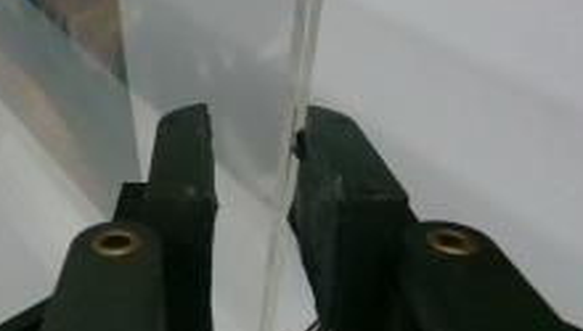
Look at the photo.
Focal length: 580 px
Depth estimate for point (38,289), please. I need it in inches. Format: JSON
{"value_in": 10.7}

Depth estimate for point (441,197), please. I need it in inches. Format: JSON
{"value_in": 11.3}

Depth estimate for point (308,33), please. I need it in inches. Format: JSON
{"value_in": 3.1}

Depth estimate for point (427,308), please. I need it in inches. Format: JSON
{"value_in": 2.7}

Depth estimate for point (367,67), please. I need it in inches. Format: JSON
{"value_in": 13.2}

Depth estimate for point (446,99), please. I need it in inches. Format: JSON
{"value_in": 12.5}

